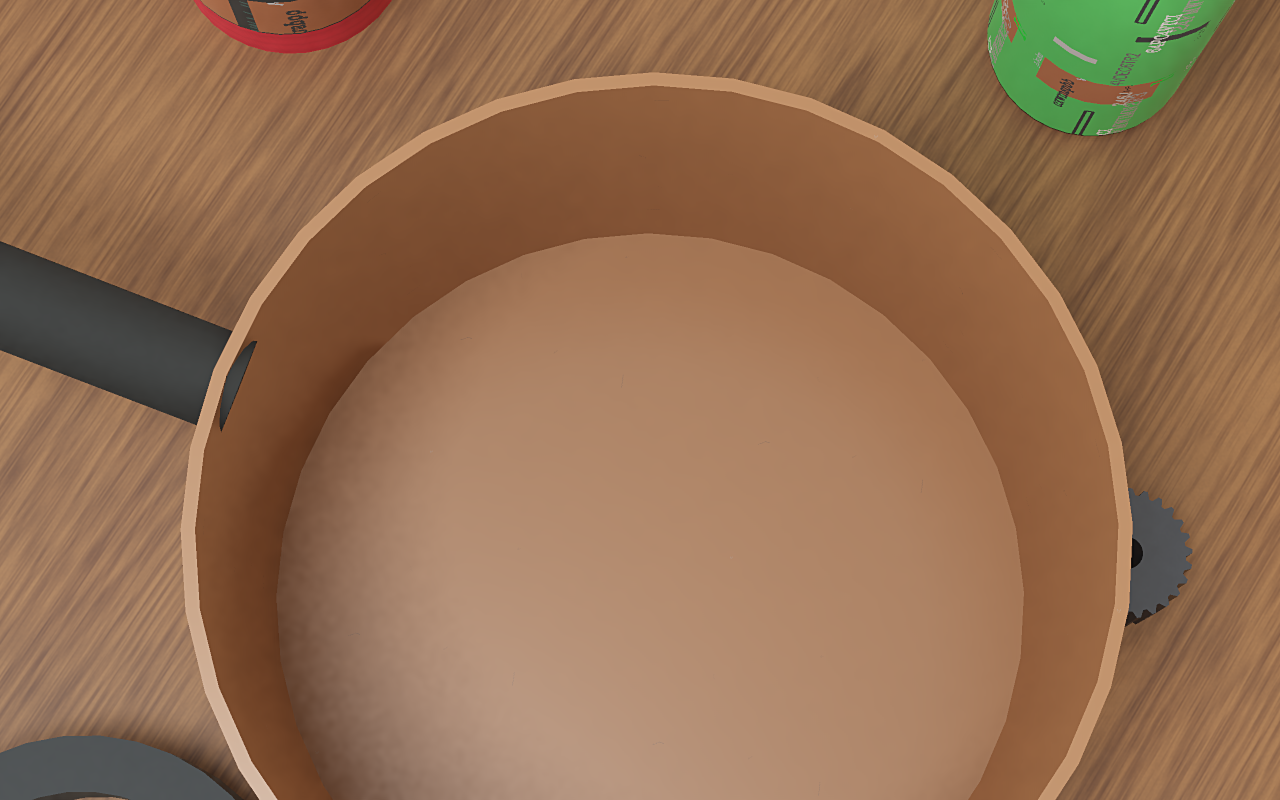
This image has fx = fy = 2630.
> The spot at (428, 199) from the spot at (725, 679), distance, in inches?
Approximately 5.8 in.
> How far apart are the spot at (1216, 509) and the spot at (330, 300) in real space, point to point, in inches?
Approximately 9.2 in.
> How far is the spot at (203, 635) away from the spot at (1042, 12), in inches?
Approximately 9.8 in.
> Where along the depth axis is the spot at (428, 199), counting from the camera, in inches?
Approximately 23.6 in.
